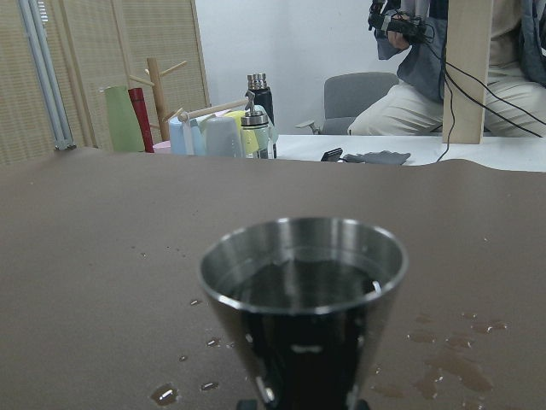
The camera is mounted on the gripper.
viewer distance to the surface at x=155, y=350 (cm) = 24.0
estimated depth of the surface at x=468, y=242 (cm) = 33.0
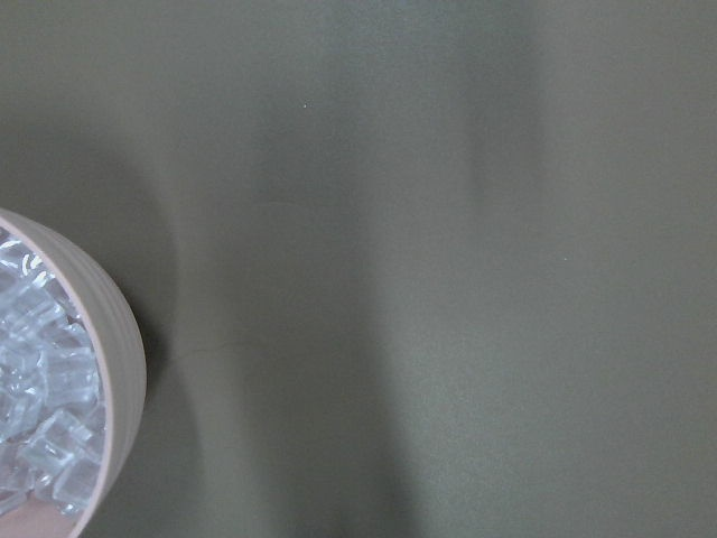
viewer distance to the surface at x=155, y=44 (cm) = 31.2
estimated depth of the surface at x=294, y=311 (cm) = 31.9
